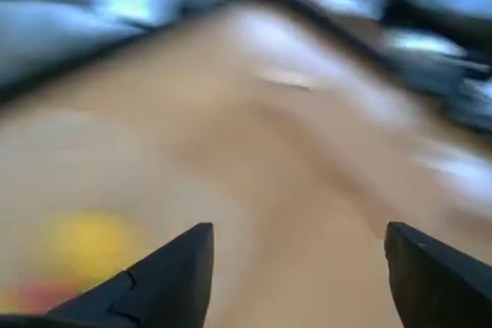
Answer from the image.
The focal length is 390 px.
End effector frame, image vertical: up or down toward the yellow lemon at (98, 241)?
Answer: down
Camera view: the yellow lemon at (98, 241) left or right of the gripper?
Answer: left
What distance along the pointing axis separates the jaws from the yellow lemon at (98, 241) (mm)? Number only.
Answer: 128
